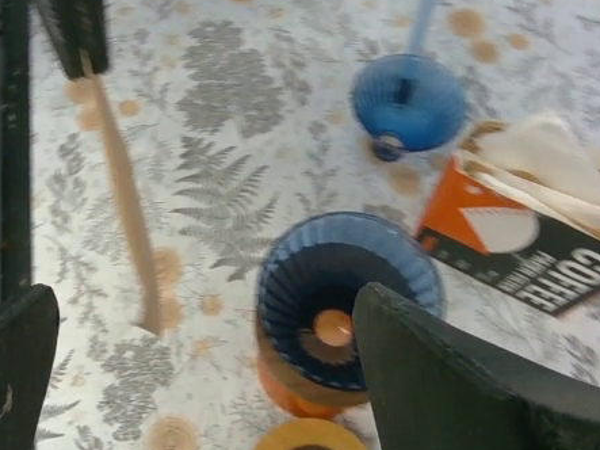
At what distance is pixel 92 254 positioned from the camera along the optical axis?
1.668ft

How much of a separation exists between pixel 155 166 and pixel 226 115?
89mm

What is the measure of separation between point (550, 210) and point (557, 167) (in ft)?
0.094

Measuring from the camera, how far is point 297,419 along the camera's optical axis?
1.466 feet

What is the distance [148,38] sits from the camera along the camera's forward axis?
610mm

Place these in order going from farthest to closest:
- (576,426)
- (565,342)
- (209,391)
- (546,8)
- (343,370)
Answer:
(546,8) → (565,342) → (209,391) → (343,370) → (576,426)

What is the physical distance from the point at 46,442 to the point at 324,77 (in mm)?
427

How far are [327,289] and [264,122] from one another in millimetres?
256

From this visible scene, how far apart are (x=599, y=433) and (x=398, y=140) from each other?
0.527 metres

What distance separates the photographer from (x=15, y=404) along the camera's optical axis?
0.355ft

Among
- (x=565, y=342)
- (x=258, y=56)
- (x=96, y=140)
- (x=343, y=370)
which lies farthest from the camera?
(x=258, y=56)

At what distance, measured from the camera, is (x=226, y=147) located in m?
0.564

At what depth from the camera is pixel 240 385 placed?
0.476m

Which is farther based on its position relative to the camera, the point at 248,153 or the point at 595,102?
the point at 595,102

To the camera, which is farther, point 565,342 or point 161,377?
point 565,342

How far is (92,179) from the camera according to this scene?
1.762ft

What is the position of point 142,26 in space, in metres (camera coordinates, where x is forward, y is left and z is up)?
(0.616, 0.171, 0.215)

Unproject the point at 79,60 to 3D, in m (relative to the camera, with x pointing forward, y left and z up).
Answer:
(0.164, 0.065, 0.048)

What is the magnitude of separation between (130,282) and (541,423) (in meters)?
0.466

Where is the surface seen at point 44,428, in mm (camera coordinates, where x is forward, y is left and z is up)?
(446, 206, -165)

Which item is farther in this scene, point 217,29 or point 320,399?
point 217,29

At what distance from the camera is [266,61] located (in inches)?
23.98

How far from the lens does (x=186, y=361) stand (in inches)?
18.85
